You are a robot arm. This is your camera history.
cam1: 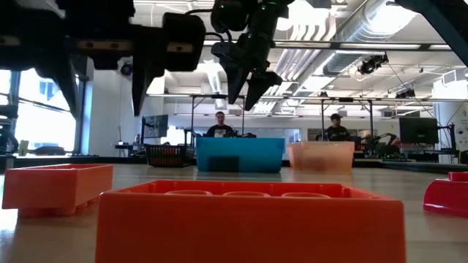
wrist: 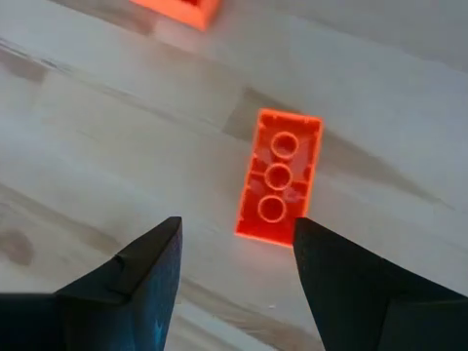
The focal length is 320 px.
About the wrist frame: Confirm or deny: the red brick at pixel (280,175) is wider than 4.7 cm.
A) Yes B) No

B) No

